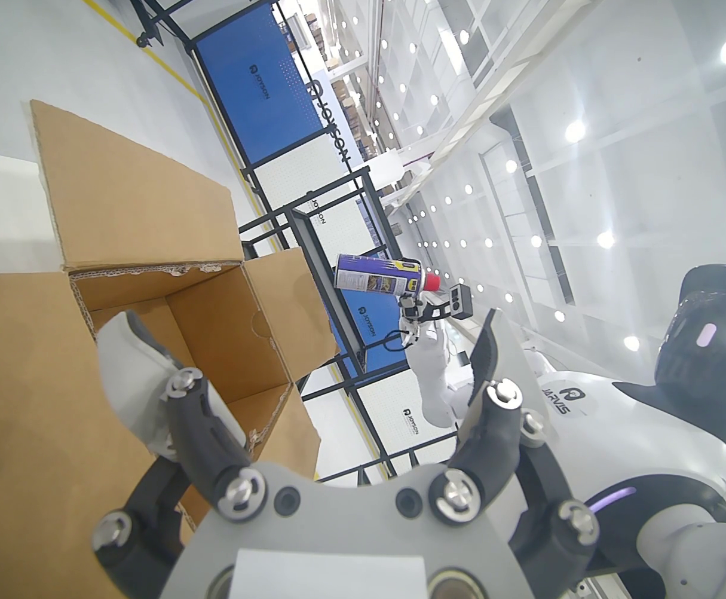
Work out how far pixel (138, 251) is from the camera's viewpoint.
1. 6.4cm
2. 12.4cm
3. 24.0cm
3.
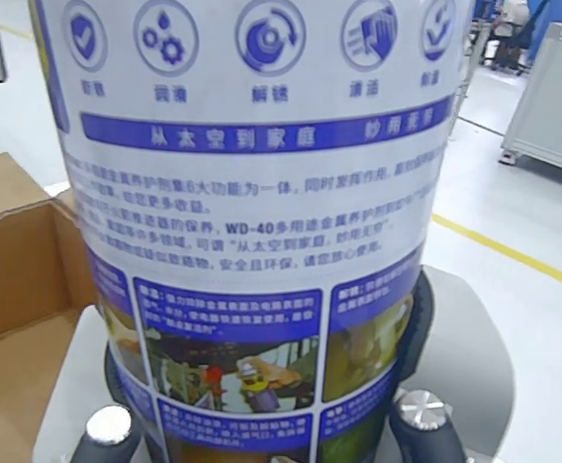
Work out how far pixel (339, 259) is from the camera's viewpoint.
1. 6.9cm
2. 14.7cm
1.
